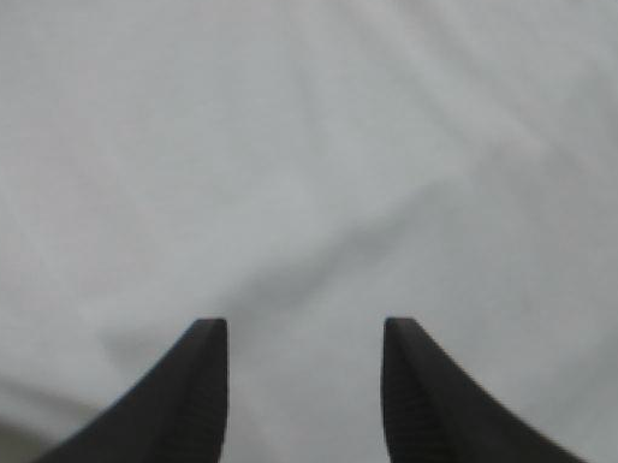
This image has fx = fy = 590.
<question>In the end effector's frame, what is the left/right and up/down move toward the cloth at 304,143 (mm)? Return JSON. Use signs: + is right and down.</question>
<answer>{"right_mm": -1, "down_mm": -20}</answer>
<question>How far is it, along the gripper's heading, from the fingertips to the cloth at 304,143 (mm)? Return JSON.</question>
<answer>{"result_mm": 94}</answer>
